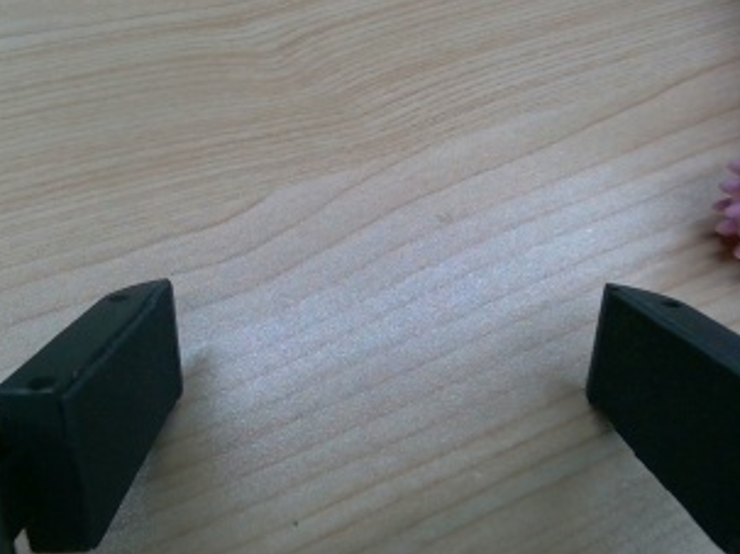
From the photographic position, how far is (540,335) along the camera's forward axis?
11.2 cm

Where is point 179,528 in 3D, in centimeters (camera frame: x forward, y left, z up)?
(9.0, 3.3, -4.4)

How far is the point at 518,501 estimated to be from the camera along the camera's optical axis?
0.096 metres

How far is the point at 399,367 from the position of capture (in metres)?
0.107

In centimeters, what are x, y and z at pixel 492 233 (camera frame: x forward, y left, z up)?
(12.3, -2.8, 1.0)

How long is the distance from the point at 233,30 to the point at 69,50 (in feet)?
0.152

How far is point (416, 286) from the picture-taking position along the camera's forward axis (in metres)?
0.115

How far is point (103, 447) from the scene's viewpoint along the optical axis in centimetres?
6.4

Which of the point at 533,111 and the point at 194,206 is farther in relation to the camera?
the point at 533,111

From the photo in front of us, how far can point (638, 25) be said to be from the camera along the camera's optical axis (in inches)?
6.37

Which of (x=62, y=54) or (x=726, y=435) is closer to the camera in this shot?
(x=726, y=435)

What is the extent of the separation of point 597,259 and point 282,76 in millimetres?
93

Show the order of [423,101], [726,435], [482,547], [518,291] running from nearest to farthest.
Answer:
[726,435]
[482,547]
[518,291]
[423,101]

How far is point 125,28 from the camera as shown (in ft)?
0.491

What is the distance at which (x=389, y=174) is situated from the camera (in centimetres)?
13.0

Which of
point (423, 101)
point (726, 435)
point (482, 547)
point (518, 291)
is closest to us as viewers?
point (726, 435)

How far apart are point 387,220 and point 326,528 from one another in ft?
0.217

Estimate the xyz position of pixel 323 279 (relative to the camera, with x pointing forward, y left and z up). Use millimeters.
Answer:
(115, 10, -1)

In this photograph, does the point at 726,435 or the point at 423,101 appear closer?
the point at 726,435

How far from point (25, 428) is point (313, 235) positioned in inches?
2.87

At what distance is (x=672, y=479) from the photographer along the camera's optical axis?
0.076m

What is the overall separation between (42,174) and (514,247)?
0.372 ft
